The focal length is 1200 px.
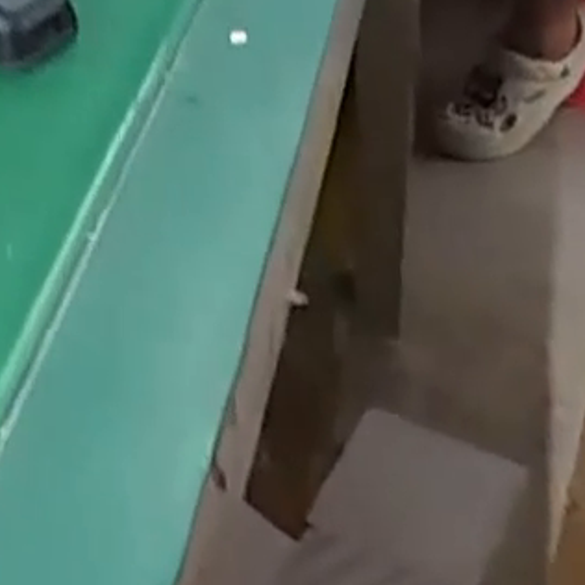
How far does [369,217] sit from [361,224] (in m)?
0.010

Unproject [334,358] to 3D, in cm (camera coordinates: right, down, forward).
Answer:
(4.3, 6.9, 126.5)

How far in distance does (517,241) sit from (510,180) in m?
0.110

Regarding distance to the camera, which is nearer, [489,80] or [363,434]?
[363,434]

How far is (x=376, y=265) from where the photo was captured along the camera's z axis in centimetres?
122.7

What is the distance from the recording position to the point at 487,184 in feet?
4.856

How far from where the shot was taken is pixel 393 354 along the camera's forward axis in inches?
51.16

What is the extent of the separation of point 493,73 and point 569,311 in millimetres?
488

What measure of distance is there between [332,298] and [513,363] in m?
0.237

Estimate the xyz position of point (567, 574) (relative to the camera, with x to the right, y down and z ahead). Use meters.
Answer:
(0.157, 0.162, 0.705)

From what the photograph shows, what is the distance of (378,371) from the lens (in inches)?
51.08

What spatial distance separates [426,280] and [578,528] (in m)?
0.709

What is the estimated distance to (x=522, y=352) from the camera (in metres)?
1.336

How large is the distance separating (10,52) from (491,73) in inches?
52.41

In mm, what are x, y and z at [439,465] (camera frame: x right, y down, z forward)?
(141, 166, 1170)

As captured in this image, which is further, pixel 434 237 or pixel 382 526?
pixel 434 237

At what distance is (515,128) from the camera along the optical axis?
1569 millimetres

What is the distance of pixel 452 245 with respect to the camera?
1.397 metres

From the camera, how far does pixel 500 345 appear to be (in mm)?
1339

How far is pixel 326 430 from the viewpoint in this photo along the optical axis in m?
1.298

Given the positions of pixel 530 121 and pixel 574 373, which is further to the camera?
pixel 530 121

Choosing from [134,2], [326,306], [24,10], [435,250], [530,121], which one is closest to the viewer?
[24,10]

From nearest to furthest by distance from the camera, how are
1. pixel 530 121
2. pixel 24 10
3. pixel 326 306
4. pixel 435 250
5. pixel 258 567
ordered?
1. pixel 24 10
2. pixel 258 567
3. pixel 326 306
4. pixel 435 250
5. pixel 530 121
